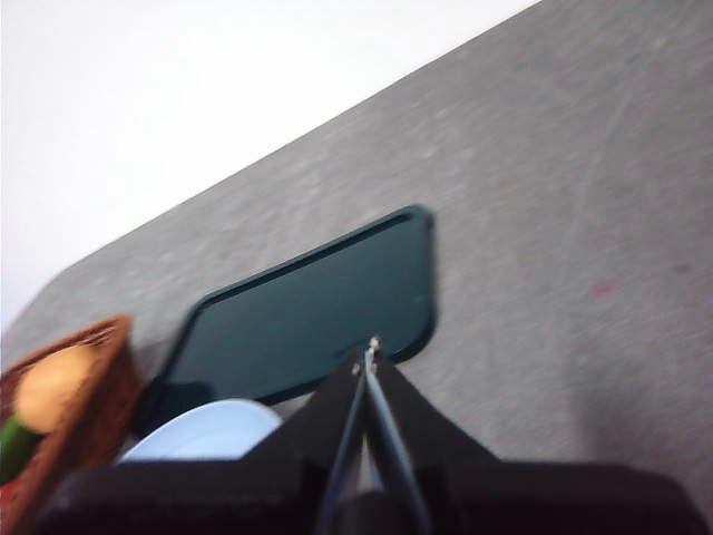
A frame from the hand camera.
How much distance lies between the surface at [549, 427] and the surface at [360, 429], point to point (cm)?

14

Work out how far the surface at [630, 304] is from the camera's viewpoint. In cm, please.

25

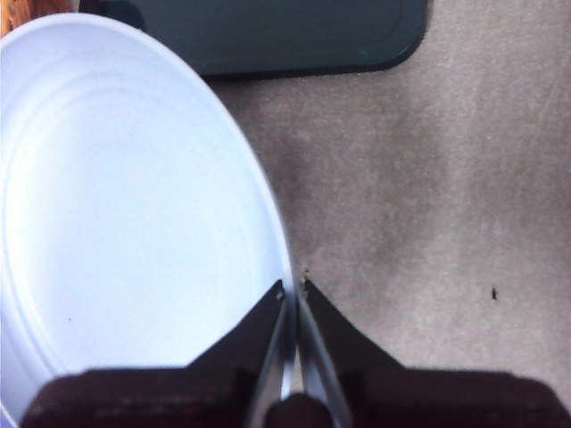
How much distance lies between the surface at [128, 114] and the surface at [507, 278], point to point (cm)?

19

Work out how far the surface at [128, 114] is from the camera's viewpoint. In cm, please.

16

